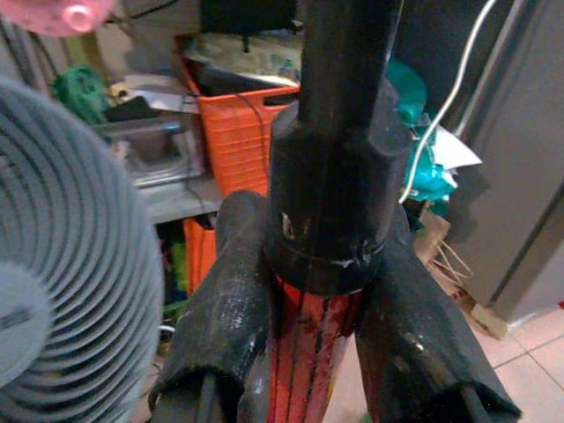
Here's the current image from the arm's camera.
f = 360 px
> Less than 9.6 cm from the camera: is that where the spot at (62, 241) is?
no
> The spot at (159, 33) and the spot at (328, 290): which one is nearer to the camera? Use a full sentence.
Comparing how far the spot at (159, 33) and the spot at (328, 290) are from the camera, the nearer is the spot at (328, 290).
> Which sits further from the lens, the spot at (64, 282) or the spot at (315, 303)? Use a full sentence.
Measured from the camera, the farther of the spot at (315, 303) and the spot at (64, 282) is the spot at (64, 282).
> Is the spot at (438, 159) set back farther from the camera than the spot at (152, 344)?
yes
